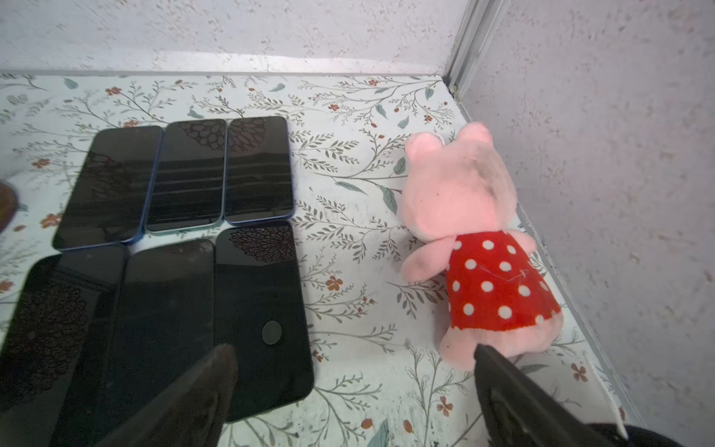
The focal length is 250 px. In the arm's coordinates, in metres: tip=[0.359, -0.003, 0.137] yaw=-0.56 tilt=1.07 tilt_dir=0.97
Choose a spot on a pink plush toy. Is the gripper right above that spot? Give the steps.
Pink plush toy: pixel (458, 208)
Spot straight below the gripper: (341, 380)
Gap right in the picture ≈ 0.092 m
Gap up in the picture ≈ 0.108 m
Picture right, in the arm's axes = (cos(yaw), sin(yaw)) = (cos(-0.56), sin(-0.56)) = (0.847, -0.531)
Picture up, in the arm's axes = (-sin(yaw), cos(yaw)) = (0.531, 0.847)
Move = gap right * picture right + gap up * picture up = 0.092 * (0.847, -0.531) + 0.108 * (0.531, 0.847) = (0.135, 0.043) m
New position = tip + move = (0.359, -0.003) + (0.135, 0.043) = (0.494, 0.040) m
Length of the move = sqrt(0.135^2 + 0.043^2) = 0.142 m
Lined up (within 0.02 m)? 0.142 >= 0.02, so no
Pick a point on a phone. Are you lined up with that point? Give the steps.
Phone: pixel (259, 317)
Spot straight below the gripper: (341, 380)
Gap right in the picture ≈ -0.071 m
Gap up in the picture ≈ 0.042 m
Picture right, in the arm's axes = (cos(yaw), sin(yaw)) = (cos(-0.56), sin(-0.56)) = (0.847, -0.531)
Picture up, in the arm's axes = (-sin(yaw), cos(yaw)) = (0.531, 0.847)
Move = gap right * picture right + gap up * picture up = -0.071 * (0.847, -0.531) + 0.042 * (0.531, 0.847) = (-0.038, 0.073) m
New position = tip + move = (0.359, -0.003) + (-0.038, 0.073) = (0.321, 0.070) m
Length of the move = sqrt((-0.038)^2 + 0.073^2) = 0.082 m
Lined up (within 0.02 m)? 0.082 >= 0.02, so no
